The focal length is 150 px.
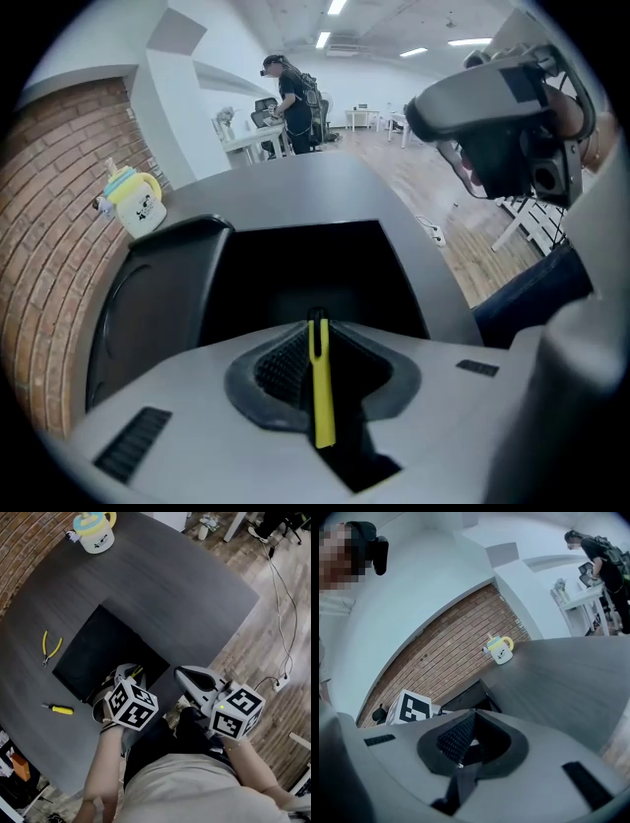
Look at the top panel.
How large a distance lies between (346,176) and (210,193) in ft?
1.079

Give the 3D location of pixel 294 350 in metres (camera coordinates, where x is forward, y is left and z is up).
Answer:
(0.083, 0.014, -0.064)

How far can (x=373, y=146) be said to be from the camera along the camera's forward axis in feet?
8.885

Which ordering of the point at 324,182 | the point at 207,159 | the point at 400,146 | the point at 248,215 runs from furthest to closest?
the point at 400,146, the point at 207,159, the point at 324,182, the point at 248,215

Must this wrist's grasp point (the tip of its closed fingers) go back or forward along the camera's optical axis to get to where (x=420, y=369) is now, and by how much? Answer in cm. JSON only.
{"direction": "back", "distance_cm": 7.0}

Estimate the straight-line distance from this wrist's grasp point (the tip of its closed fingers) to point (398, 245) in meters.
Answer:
0.120

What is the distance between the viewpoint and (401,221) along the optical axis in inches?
7.38

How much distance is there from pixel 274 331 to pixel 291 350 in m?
0.016

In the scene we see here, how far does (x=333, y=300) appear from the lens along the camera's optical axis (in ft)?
0.476

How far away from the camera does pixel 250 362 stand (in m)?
0.052

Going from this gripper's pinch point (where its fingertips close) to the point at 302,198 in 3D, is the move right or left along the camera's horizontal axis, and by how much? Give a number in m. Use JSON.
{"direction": "left", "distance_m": 0.032}

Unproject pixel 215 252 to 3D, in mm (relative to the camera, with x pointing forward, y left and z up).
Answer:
(86, 66, -1)

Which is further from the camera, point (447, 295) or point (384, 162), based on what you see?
point (384, 162)

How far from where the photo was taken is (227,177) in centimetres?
37.1

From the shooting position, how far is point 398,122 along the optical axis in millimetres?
3107

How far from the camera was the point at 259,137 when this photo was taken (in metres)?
1.026

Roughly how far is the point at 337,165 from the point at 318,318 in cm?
34.3

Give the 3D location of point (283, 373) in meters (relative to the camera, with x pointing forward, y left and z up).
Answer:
(0.068, 0.019, -0.069)

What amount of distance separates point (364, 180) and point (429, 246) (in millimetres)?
177

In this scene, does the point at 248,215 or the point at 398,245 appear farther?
the point at 248,215

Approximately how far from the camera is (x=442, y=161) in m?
2.240

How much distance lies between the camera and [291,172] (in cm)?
32.4

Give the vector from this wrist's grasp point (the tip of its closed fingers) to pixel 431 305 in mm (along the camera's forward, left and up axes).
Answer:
(4, -100, 2)

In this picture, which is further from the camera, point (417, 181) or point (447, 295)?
point (417, 181)

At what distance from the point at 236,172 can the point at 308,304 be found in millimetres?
448

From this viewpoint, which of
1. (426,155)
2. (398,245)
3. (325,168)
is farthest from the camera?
(426,155)

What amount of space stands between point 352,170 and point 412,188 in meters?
1.756
